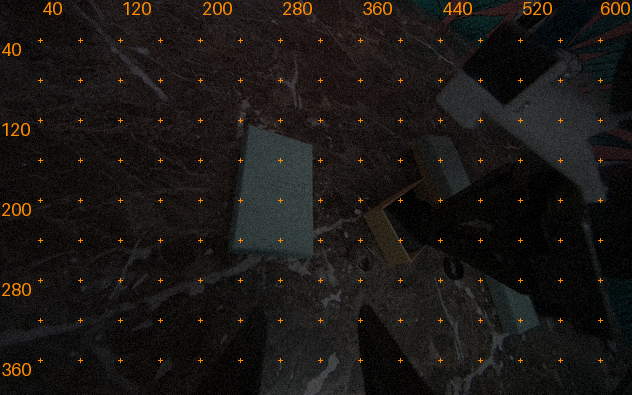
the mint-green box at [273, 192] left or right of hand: Left.
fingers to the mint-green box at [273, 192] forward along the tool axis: 6.7 centimetres.
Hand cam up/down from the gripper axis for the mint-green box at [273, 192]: Up.
